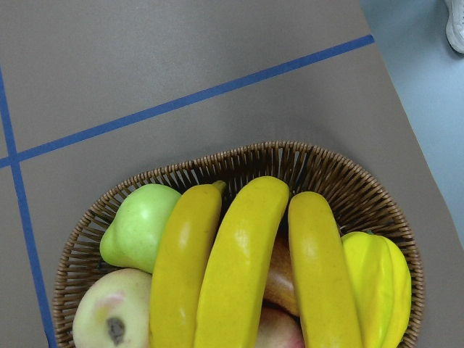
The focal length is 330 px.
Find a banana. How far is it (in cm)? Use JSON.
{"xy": [235, 275], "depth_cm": 19.7}
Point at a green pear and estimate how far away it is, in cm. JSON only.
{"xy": [129, 242], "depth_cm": 26.1}
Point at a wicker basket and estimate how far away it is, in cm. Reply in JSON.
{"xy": [361, 204], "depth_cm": 28.7}
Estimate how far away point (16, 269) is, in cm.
33.7
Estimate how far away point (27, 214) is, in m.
0.344
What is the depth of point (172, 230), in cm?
22.5
